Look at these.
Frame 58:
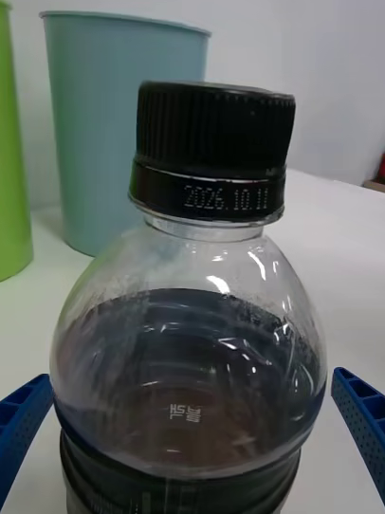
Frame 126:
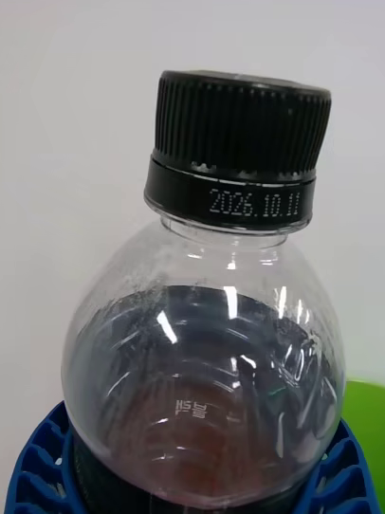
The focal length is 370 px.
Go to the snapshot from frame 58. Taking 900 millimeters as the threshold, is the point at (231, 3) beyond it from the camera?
No
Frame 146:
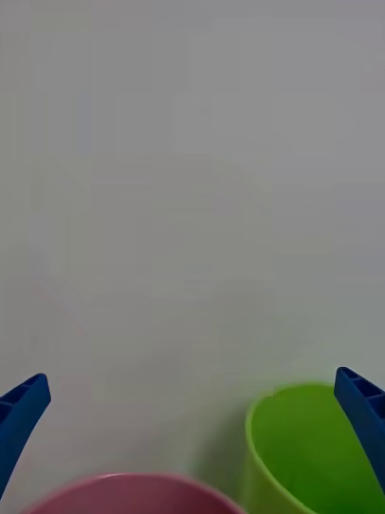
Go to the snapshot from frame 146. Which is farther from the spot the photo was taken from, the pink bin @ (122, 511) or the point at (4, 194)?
The point at (4, 194)
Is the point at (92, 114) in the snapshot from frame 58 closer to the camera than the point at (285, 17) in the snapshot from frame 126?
No
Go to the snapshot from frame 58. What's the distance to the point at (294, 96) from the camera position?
842 millimeters
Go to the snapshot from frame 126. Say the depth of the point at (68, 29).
271 millimeters
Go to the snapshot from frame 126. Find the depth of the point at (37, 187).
291 millimeters
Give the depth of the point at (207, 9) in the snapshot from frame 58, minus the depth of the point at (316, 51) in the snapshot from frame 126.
299 millimeters
